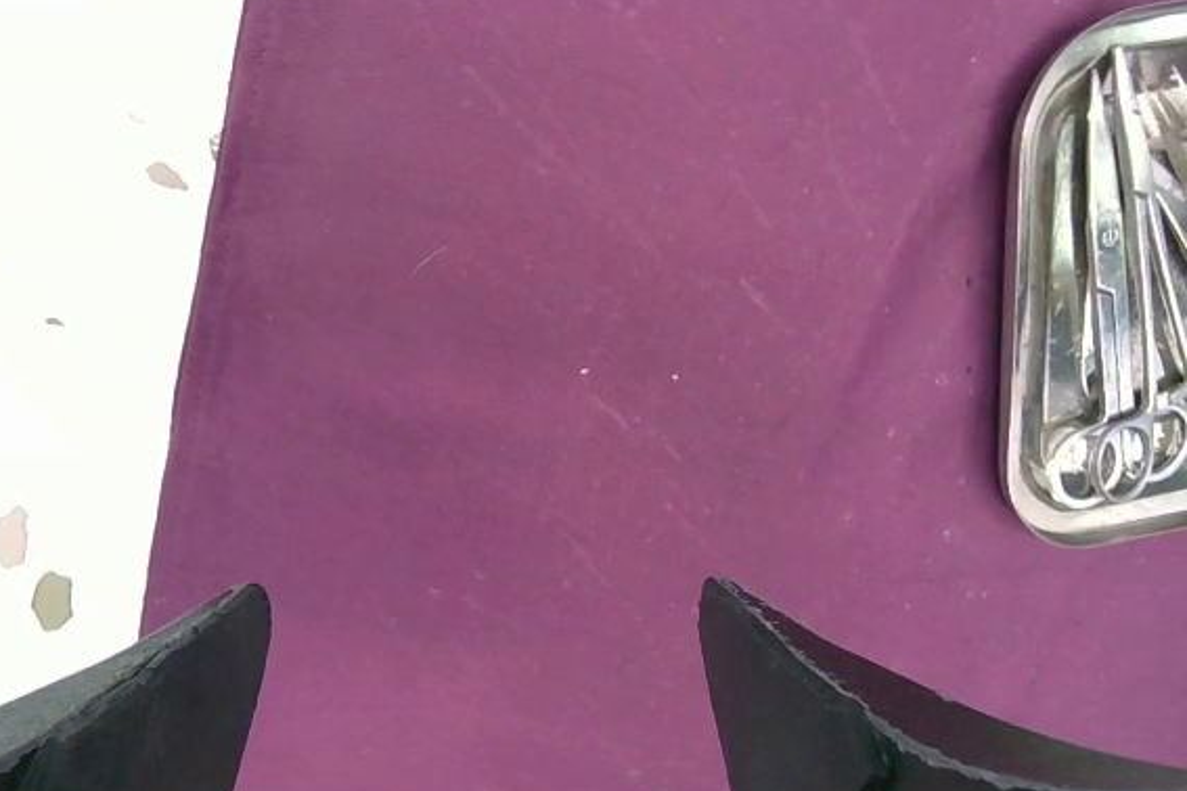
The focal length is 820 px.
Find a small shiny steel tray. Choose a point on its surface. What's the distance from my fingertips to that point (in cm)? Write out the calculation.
Where the fingertips would meet: pixel (485, 591), depth: about 14.8 cm
Small shiny steel tray: pixel (1095, 245), depth: about 24.9 cm
Ahead = object depth - fingertip depth = 24.9 - 14.8 = 10.1 cm
Right of the fingertips: about 18.2 cm
Down from the fingertips: about -8.9 cm
Total distance = sqrt(ahead^2 + right^2 + down^2) = sqrt(10.1^2 + 18.2^2 + (-8.9)^2) = 22.6 cm
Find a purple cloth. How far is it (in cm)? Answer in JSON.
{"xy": [597, 302], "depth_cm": 23.8}
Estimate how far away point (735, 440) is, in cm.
25.5
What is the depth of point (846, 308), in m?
0.248
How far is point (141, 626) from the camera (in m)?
0.250
